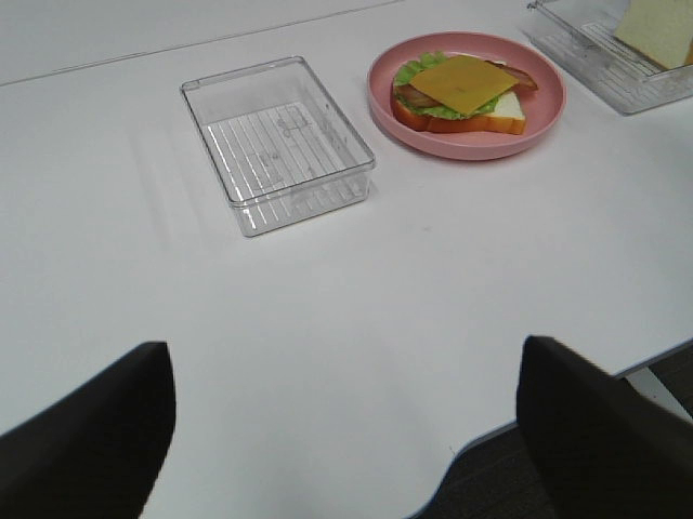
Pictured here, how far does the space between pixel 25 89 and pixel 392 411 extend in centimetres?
55.3

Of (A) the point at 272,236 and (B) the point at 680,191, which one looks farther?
(B) the point at 680,191

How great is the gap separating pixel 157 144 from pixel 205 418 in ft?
1.007

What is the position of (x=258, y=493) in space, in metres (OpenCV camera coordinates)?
(-0.053, 0.160, 0.333)

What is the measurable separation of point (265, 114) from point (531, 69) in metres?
0.301

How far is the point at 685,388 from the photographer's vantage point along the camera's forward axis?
114.0cm

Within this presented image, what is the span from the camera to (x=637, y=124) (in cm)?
57.5

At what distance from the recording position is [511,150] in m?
0.525

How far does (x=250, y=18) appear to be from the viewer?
2.380 feet

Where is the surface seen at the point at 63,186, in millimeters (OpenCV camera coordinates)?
(-268, -47, 513)

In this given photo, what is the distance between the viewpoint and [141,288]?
17.17 inches

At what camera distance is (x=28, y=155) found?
544mm

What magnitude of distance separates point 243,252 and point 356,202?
0.116 m

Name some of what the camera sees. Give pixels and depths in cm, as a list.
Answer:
- sandwich [459, 92]: 55.7 cm
- tray [276, 140]: 56.0 cm

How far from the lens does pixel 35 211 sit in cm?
49.2

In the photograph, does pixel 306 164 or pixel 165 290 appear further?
pixel 306 164

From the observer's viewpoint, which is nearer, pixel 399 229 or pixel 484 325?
pixel 484 325

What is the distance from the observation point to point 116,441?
0.304ft
